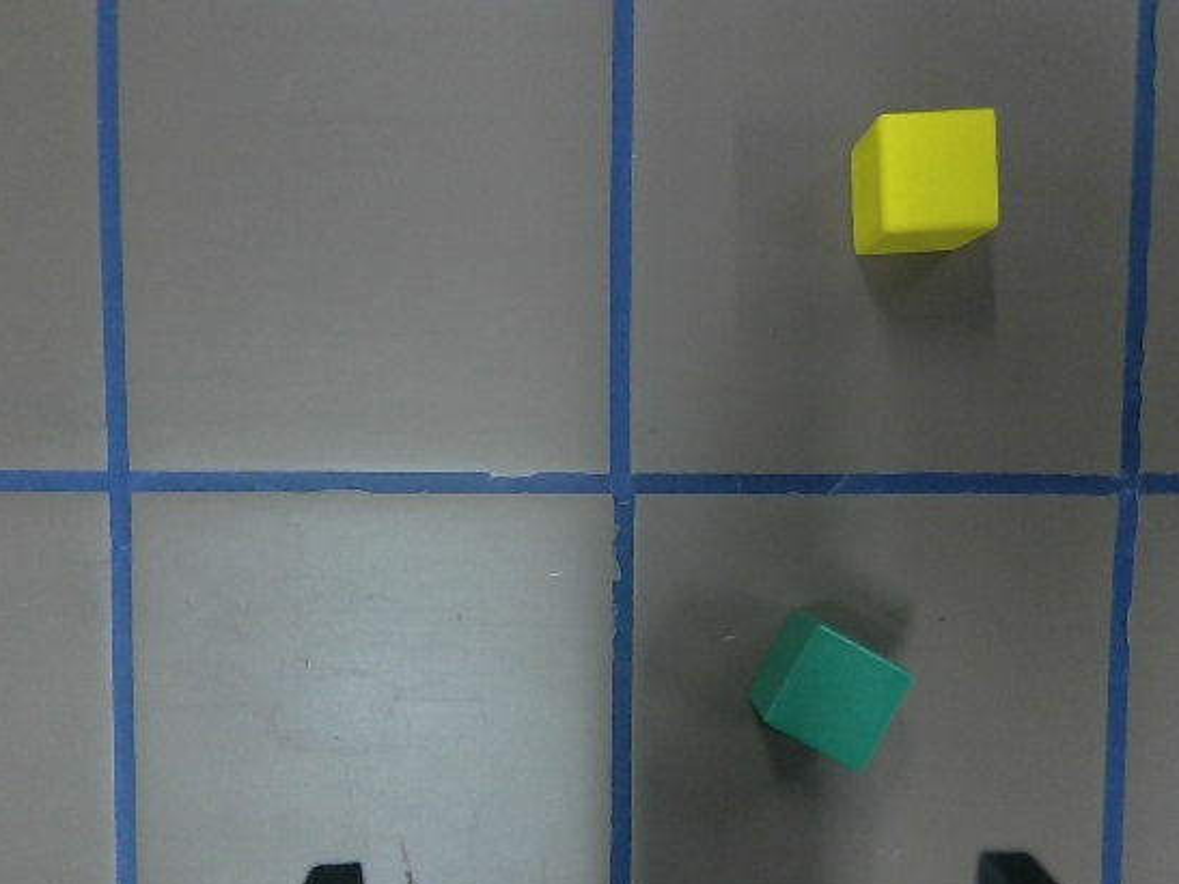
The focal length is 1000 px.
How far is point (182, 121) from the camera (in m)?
0.461
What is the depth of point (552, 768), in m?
0.482
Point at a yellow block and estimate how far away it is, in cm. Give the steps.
Pixel: (927, 182)
Opposite edges: (852, 184), (998, 178)
Size in the image = √((998 − 852)² + (184 − 178)²) = 146 px
True size ≈ 6.2 cm
Distance = focal length × true size / size in the image = 1000 × 6.2 / 146 = 42.5 cm
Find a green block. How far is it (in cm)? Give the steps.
Pixel: (826, 691)
Opposite edges: (768, 658), (889, 723)
Size in the image = √((889 − 768)² + (723 − 658)²) = 137 px
True size ≈ 6.1 cm
Distance = focal length × true size / size in the image = 1000 × 6.1 / 137 = 44.5 cm
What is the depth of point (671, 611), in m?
0.478
